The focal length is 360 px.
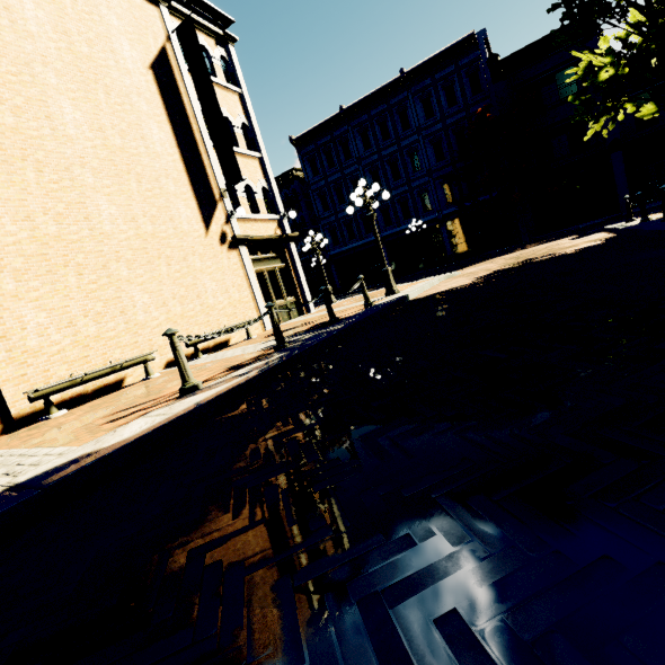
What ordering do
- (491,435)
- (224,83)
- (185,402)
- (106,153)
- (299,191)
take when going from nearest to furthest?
(491,435) < (185,402) < (106,153) < (224,83) < (299,191)

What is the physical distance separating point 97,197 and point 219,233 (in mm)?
3661

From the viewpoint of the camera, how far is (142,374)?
9034 mm

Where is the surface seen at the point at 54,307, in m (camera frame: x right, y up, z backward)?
(-5.87, 0.54, -7.77)

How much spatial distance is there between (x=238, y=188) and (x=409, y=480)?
44.7 feet

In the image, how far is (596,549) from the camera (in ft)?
3.33

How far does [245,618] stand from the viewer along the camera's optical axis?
1164 millimetres

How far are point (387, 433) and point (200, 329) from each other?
9534 millimetres

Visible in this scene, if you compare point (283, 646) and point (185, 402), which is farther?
point (185, 402)

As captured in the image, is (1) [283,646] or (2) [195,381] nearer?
(1) [283,646]

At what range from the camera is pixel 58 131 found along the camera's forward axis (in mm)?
8488

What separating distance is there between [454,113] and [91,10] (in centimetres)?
2179

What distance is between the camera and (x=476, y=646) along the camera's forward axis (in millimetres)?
863

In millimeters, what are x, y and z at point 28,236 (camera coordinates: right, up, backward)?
(-6282, 1998, -7632)

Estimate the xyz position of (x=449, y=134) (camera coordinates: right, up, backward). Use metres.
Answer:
(8.14, 13.75, -24.96)

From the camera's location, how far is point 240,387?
431 centimetres

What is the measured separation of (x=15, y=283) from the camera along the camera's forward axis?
7293mm

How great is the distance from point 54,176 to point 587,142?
82.0 feet

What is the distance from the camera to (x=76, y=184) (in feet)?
28.2

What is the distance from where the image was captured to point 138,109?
1035 centimetres

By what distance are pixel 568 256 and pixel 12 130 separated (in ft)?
41.7

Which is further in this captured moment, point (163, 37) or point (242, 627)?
point (163, 37)

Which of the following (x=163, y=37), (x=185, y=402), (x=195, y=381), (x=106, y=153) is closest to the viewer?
(x=185, y=402)
